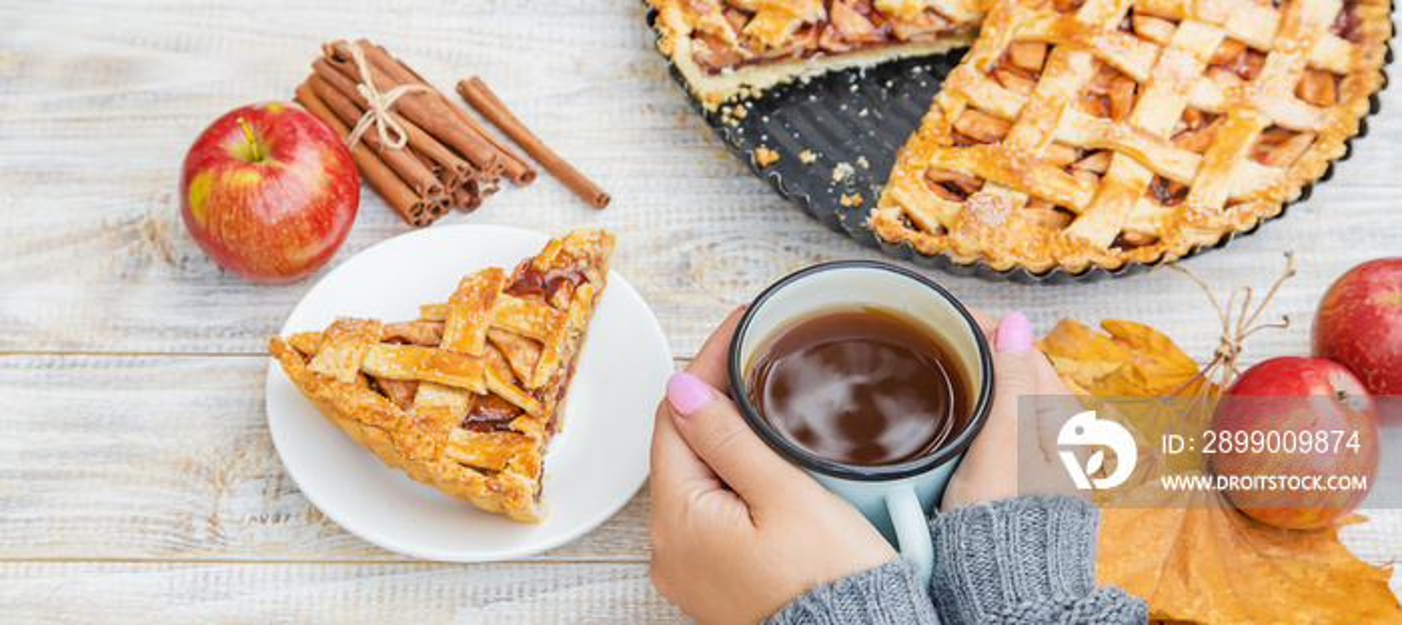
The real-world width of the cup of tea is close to eight centimetres.
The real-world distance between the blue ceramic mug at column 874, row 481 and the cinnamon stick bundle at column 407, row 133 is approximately thirty centimetres.
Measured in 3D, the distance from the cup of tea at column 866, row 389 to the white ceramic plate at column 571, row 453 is fifteen centimetres.
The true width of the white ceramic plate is fifteen centimetres.
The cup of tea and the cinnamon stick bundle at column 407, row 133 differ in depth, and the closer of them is the cup of tea.
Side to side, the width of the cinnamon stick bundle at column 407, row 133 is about five centimetres.
